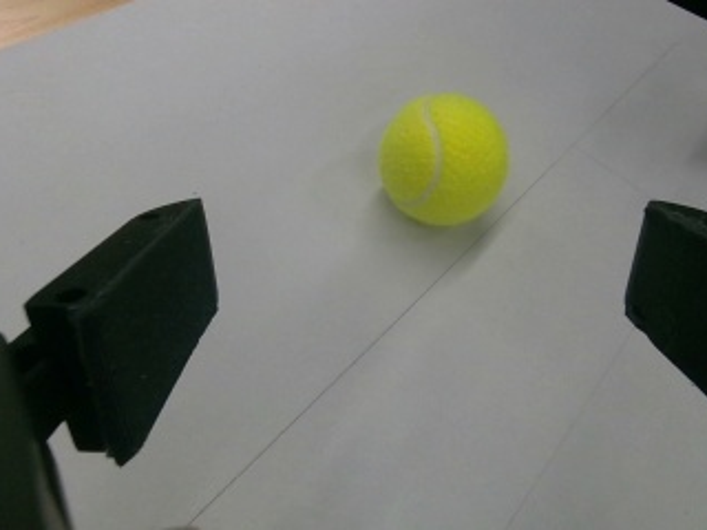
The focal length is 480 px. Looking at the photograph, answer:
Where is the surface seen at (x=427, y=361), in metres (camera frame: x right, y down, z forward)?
(0.035, 0.045, 0.223)

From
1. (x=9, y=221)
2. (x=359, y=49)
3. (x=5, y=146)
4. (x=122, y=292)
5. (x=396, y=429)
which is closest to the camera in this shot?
(x=122, y=292)

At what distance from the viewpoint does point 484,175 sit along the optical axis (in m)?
0.221

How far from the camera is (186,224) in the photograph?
0.090 meters

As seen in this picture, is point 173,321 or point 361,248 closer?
point 173,321

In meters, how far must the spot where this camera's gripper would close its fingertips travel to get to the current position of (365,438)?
0.123

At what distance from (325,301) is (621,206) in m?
0.195

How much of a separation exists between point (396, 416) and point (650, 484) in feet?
0.380

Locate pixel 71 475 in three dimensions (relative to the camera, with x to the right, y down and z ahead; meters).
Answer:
(-0.105, 0.079, 0.187)

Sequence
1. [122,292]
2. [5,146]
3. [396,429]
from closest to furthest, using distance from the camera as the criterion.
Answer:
[122,292] < [396,429] < [5,146]

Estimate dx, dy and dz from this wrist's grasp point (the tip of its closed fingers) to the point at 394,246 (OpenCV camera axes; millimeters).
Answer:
(9, -5, 149)

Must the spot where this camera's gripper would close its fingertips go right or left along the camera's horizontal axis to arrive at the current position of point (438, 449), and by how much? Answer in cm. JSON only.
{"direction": "right", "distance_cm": 2.3}

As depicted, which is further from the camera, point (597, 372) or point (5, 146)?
point (5, 146)

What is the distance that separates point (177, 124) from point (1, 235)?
0.348 feet

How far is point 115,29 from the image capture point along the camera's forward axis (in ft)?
1.096

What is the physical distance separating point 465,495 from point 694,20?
1.556 feet

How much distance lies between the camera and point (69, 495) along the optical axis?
0.601 ft

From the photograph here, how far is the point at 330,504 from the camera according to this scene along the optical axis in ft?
0.617

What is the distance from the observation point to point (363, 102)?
31.4 cm

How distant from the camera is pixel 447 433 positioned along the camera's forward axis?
0.674ft

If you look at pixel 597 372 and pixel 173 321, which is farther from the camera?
pixel 597 372

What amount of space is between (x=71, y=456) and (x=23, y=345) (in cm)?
15.1

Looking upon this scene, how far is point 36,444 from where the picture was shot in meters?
0.052

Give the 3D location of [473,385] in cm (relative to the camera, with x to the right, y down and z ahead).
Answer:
(5.6, 5.6, 21.8)

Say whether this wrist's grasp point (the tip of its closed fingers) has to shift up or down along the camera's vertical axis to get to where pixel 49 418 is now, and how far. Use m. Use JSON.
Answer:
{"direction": "down", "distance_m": 0.025}

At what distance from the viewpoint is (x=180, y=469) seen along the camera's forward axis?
0.627 ft

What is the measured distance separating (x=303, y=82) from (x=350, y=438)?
0.747ft
